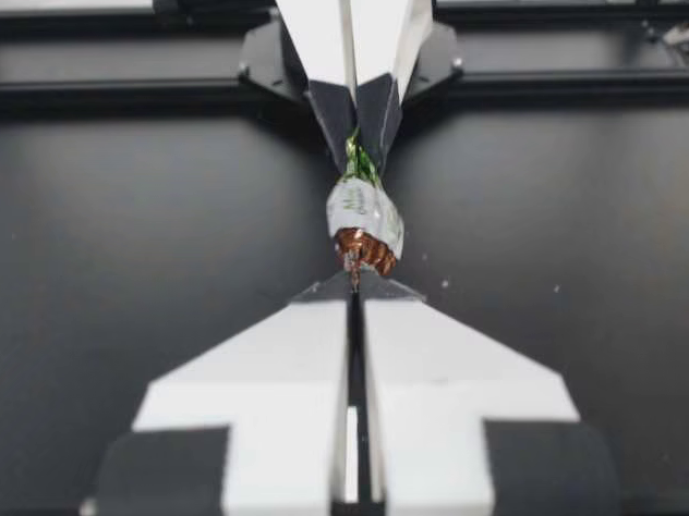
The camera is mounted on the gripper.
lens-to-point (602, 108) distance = 579 mm
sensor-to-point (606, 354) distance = 385 mm
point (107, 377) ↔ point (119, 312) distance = 49 mm
